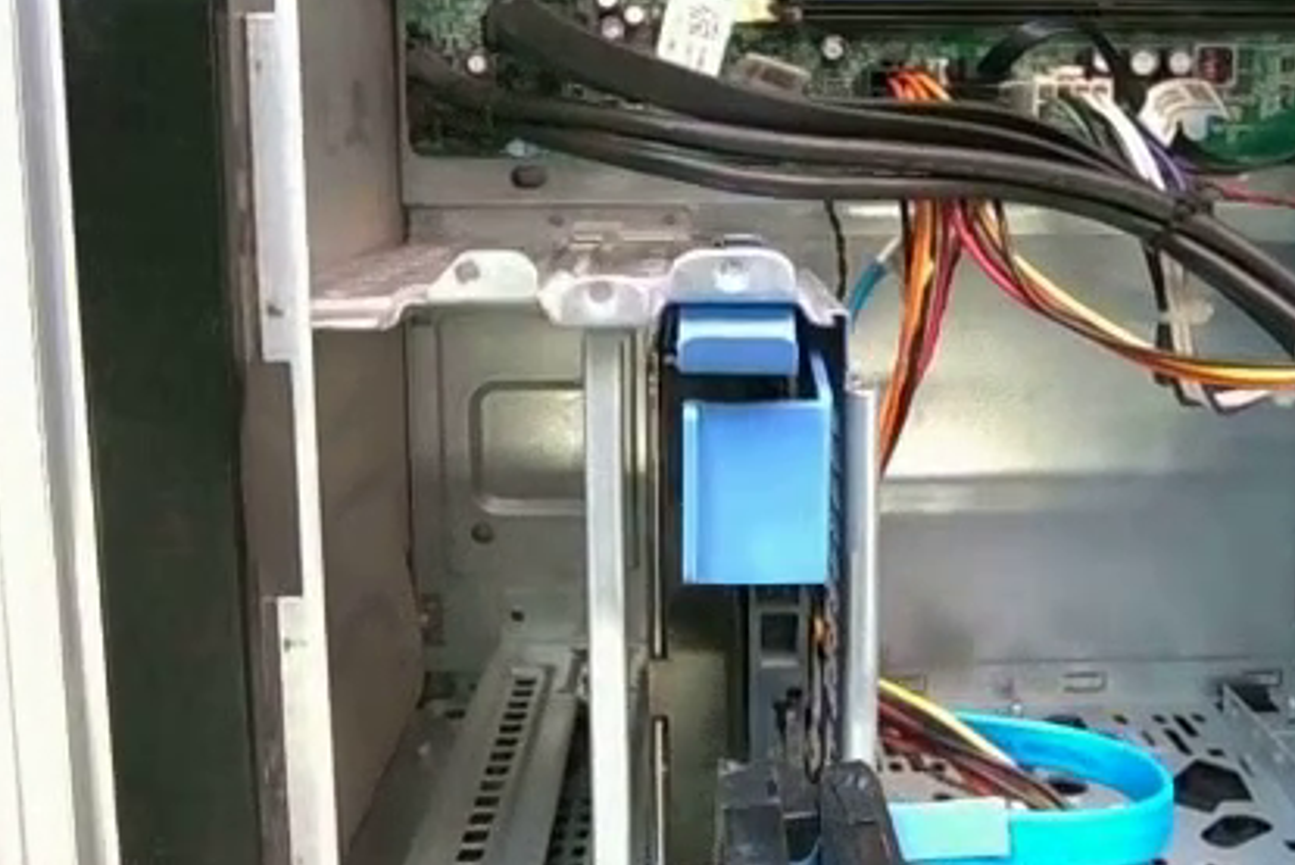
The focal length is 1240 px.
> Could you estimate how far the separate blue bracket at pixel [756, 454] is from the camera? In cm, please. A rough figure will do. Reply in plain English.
Estimated at 17 centimeters.
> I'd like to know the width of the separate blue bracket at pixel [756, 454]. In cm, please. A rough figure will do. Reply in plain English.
Around 2 centimeters across.
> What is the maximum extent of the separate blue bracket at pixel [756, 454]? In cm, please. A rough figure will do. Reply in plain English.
I'd guess 4 centimeters.
